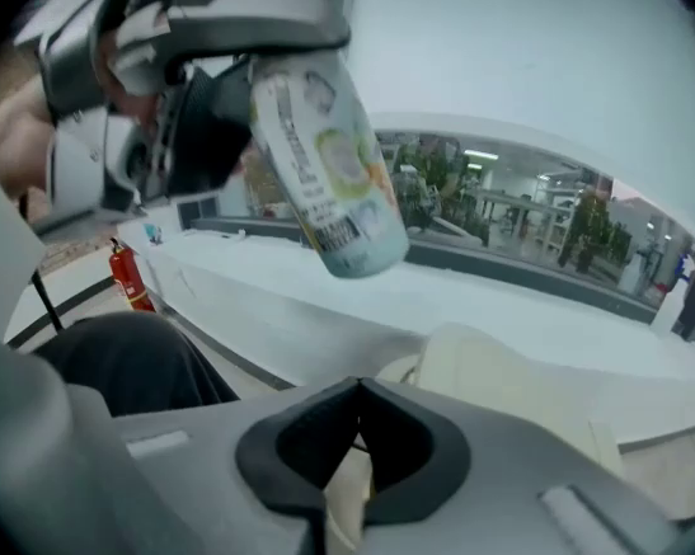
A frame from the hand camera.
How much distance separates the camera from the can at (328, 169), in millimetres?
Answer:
103 mm.
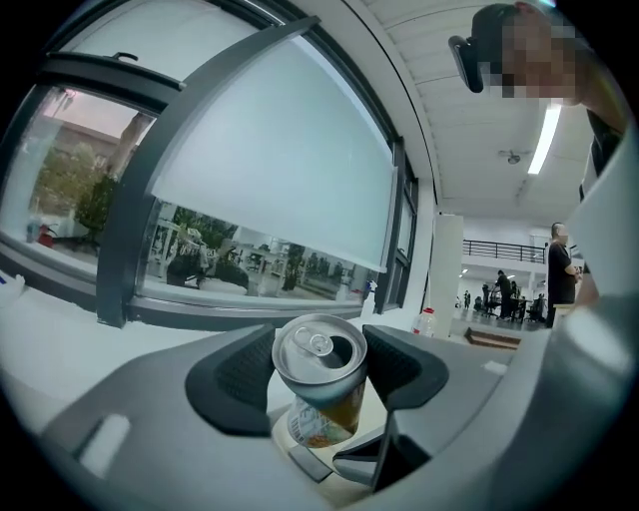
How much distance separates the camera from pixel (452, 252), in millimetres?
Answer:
1698 mm.
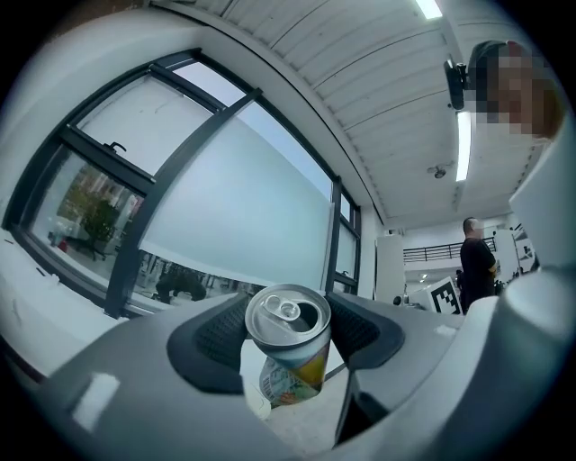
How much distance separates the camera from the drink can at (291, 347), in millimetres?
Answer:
62 mm.
